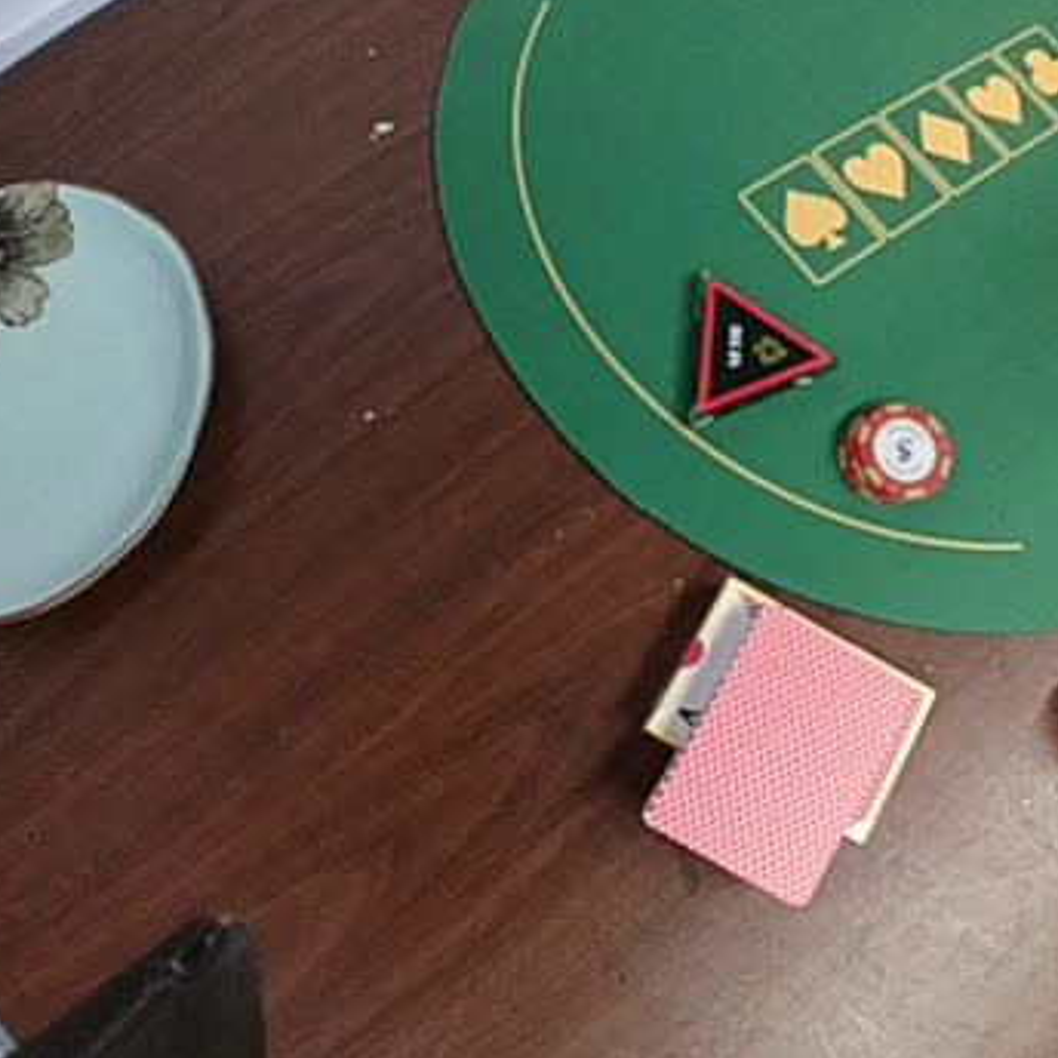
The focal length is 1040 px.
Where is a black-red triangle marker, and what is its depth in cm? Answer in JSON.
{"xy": [758, 355], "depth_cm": 41.9}
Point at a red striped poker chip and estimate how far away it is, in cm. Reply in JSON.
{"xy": [896, 453], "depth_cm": 40.8}
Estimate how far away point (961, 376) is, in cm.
43.8
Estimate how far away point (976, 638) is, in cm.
40.4
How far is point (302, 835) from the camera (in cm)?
34.9
